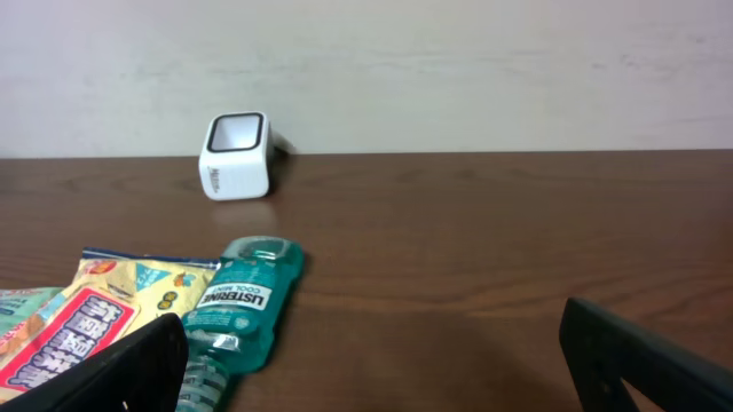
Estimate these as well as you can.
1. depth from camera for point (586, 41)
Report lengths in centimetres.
49.4 centimetres.
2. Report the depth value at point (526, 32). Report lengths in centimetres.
49.6 centimetres.
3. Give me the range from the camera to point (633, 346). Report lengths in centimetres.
7.0 centimetres.
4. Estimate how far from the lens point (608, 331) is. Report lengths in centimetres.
7.7 centimetres.
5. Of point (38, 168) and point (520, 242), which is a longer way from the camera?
Point (38, 168).
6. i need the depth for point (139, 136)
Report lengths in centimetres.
63.9 centimetres.
